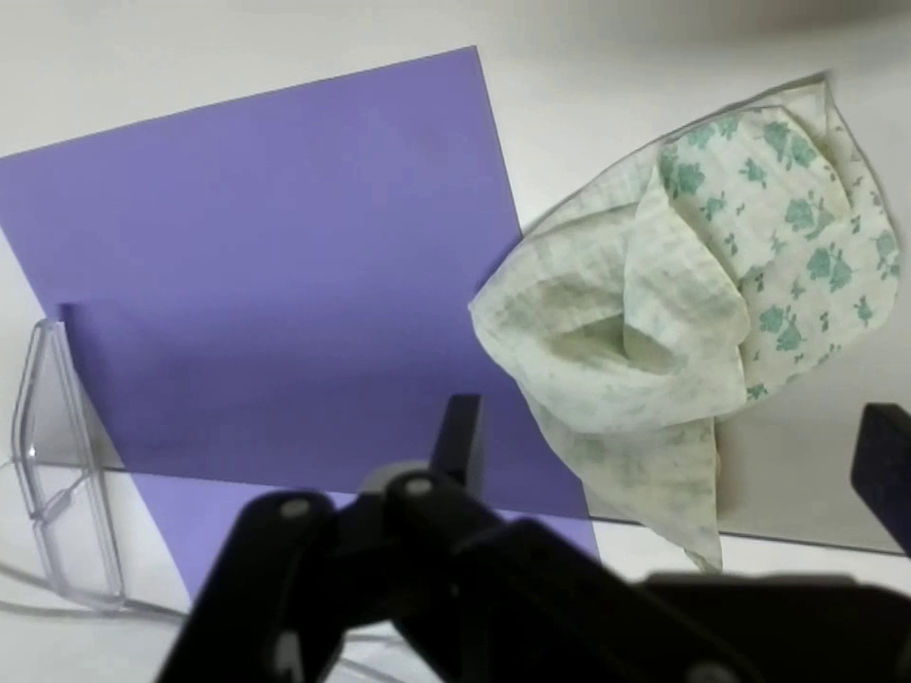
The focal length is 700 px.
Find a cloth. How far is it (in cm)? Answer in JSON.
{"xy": [701, 276], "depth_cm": 31.3}
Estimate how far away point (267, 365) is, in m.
0.38
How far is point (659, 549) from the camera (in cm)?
42.7
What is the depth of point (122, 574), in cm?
44.1
